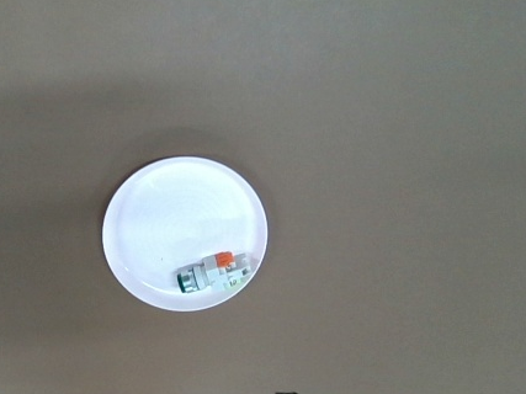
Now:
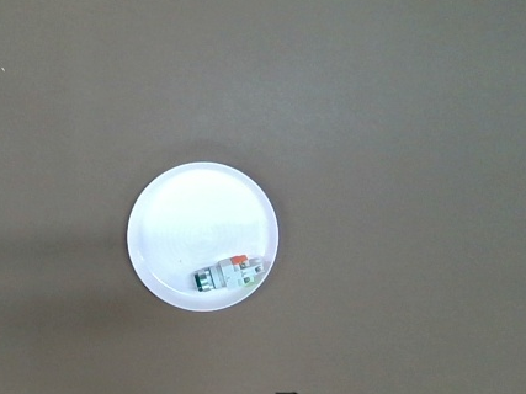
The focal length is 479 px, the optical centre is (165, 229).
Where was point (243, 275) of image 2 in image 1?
[229, 278]
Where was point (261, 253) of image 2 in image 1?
[249, 248]
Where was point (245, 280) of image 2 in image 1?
[231, 283]
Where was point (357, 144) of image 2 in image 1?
[358, 130]
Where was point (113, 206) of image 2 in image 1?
[85, 203]
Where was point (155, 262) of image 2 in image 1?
[134, 262]
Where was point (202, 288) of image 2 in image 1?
[185, 290]
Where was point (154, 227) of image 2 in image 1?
[132, 225]
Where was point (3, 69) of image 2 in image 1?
out of view
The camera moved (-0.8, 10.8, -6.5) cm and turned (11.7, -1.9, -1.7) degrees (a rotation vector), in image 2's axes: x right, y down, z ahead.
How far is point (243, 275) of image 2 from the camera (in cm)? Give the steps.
Same point in image 1: (229, 278)
Lens distortion: small
Corrected for the turn = (229, 278) rotated by (-11.7, 1.9, 1.7) degrees = (245, 383)
Shift in y = 383 - 275 = 108 px
Pixels from centre = 383 - 229 = 154 px
Depth = (focal length · move down - pixels from centre · move ahead) / shift = (479 · 10.8 - 154 · (-6.5)) / 108 = (5173.2 - (-1001)) / 108 = 6174.2 / 108 = 57.2 cm
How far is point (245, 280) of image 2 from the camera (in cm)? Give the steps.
Same point in image 1: (231, 283)
Lens distortion: small
Corrected for the turn = (231, 283) rotated by (-11.7, 1.9, 1.7) degrees = (248, 389)
Shift in y = 389 - 280 = 109 px
Pixels from centre = 389 - 229 = 160 px
Depth = (focal length · move down - pixels from centre · move ahead) / shift = (479 · 10.8 - 160 · (-6.5)) / 109 = (5173.2 - (-1040)) / 109 = 6213.2 / 109 = 57.0 cm
